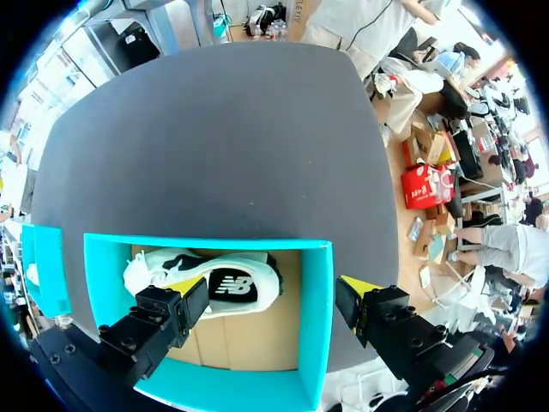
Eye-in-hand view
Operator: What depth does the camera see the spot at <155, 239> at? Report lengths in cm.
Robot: Maybe 17.9 cm.
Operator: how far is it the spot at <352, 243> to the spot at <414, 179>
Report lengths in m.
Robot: About 1.153 m apart.
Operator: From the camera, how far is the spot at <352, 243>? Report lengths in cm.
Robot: I'd say 33.5 cm.
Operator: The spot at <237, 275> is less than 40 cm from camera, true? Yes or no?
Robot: yes
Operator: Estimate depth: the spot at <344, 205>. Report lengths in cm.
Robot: Its depth is about 34.6 cm.
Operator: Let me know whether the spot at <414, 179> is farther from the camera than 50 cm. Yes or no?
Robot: yes
